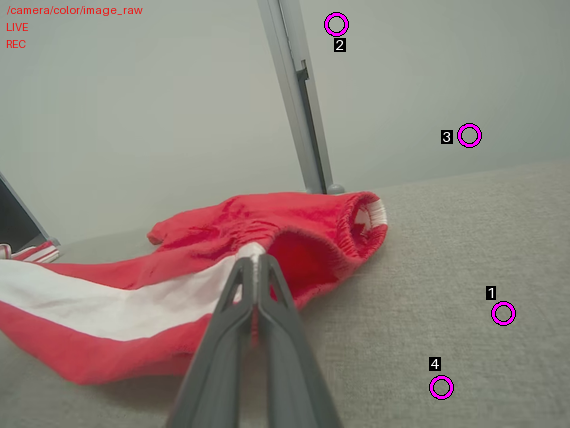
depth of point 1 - 172mm.
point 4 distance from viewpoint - 143mm.
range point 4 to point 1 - 61mm.
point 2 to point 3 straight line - 321mm.
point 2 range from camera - 552mm.
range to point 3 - 602mm.
